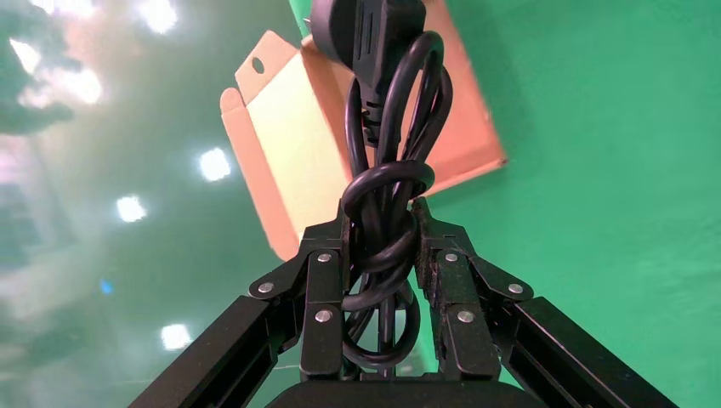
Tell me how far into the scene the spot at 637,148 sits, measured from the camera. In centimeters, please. It's roughly 37.1 cm from the lens.
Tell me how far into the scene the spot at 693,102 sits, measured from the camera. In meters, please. I'd say 0.346 m.
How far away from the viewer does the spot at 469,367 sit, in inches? 3.2 in from the camera.
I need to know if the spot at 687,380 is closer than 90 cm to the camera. yes
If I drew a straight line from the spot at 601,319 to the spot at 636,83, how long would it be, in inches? Around 10.0 in.
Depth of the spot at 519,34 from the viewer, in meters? Looks like 0.396 m.
